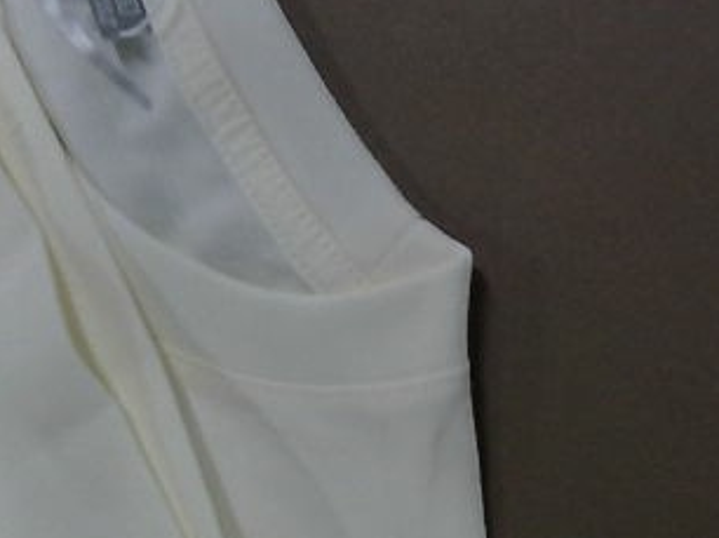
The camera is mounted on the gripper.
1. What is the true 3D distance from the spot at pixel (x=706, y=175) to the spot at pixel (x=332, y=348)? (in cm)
About 8.3 centimeters.
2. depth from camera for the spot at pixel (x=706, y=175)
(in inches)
About 8.2 inches.
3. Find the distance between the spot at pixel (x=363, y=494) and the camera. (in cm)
About 22.5 centimeters.
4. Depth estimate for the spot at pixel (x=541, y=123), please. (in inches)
About 8.6 inches.
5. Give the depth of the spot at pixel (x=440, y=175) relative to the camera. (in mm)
About 226 millimeters.
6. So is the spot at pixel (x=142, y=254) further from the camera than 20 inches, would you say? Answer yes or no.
No.
